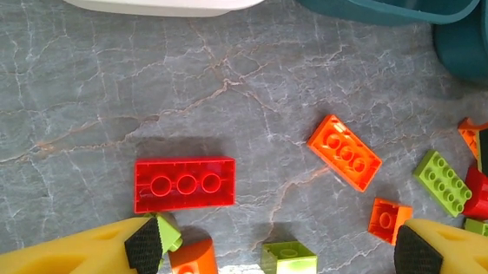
Query: Left or right: which direction should I push the lime green brick located at <435, 174> to close its gap with the photo's centre line?
Result: left
Query: Were the red lego located at <168, 183> exchanged with an item placed at the very middle of the picture, in which direction, right or left, would the red lego located at <168, 183> be carried?
Result: right
Query: A bar sliding in from the left side of the image would reach which one last, the lime green brick located at <435, 174> or the red lego located at <168, 183>?
Result: the lime green brick
